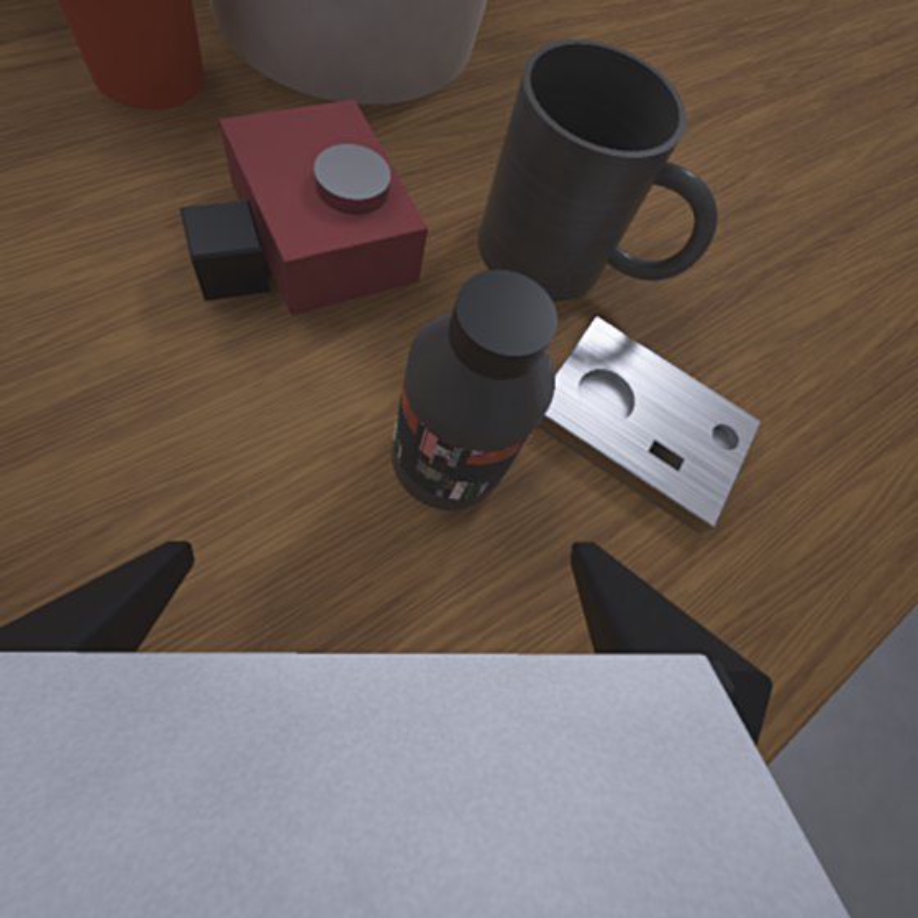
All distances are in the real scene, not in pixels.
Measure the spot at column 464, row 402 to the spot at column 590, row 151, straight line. Around 123 millimeters
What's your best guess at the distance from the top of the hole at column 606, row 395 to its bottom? Around 6 millimeters
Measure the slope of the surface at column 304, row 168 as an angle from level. Around 0°
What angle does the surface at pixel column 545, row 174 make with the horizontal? Around 90°
